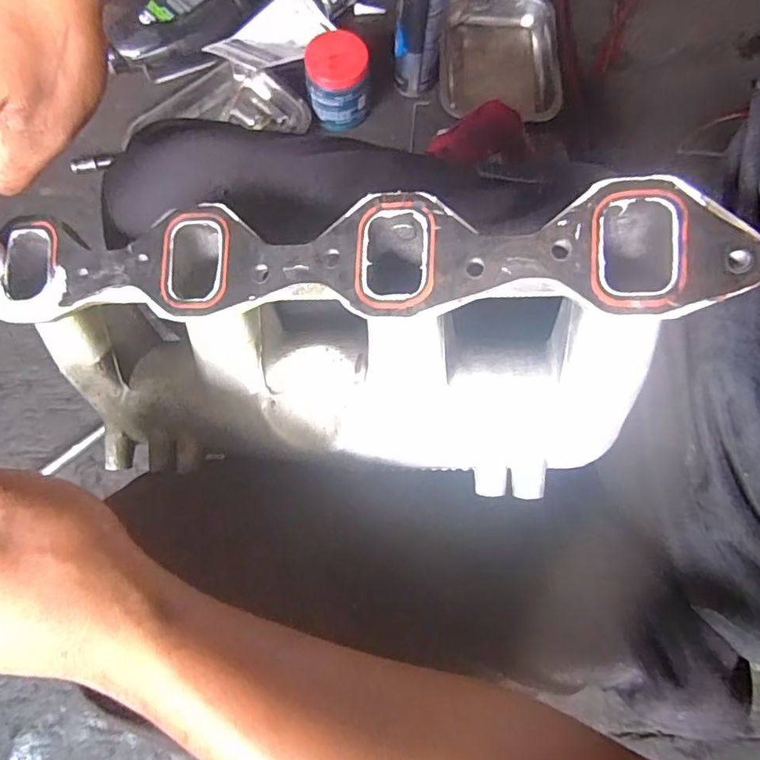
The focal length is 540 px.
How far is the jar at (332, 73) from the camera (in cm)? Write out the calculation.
Opposite edges: (335, 29), (337, 131)
Physical size: about 15.3 cm
Apparent size = sqrt((337 - 335)^2 + (131 - 29)^2) = 102 px
Distance = focal length * physical size / apparent size = 540 * 15.3 / 102 = 81.0 cm
